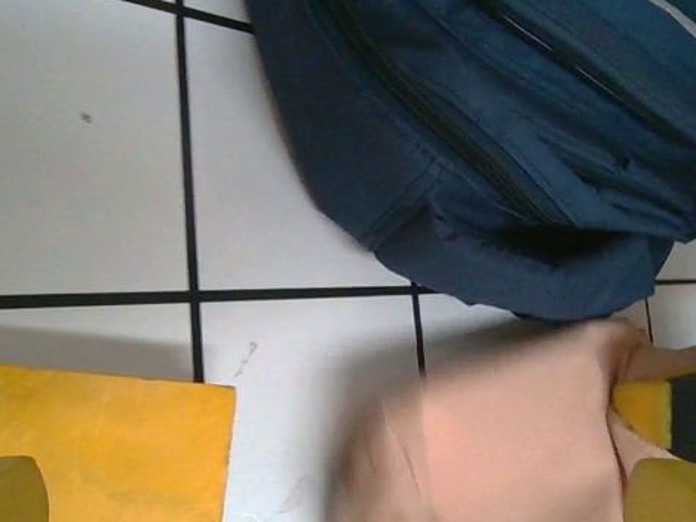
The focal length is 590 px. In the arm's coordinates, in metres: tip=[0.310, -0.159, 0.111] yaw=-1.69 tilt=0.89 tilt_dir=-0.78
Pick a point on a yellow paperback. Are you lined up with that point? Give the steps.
Yellow paperback: at (120, 461)
Going straight down, the gripper lands at: (146, 446)
Error right in the image ≈ -0.007 m
Error up in the image ≈ -0.004 m
Image right, in the arm's axes = (cos(yaw), sin(yaw)) = (cos(-1.69), sin(-1.69)) = (-0.119, -0.993)
Image up, in the arm's axes = (-sin(yaw), cos(yaw)) = (0.993, -0.119)
Move = error right × image right + error up × image up = -0.007 × (-0.119, -0.993) + (-0.004) × (0.993, -0.119) = (-0.003, 0.007) m
New position = tip + move = (0.310, -0.159) + (-0.003, 0.007) = (0.307, -0.152) m
Length of the move = √((-0.003)² + 0.007²) = 0.008 m
Lined up (within 0.02 m)? 0.008 < 0.02, so yes
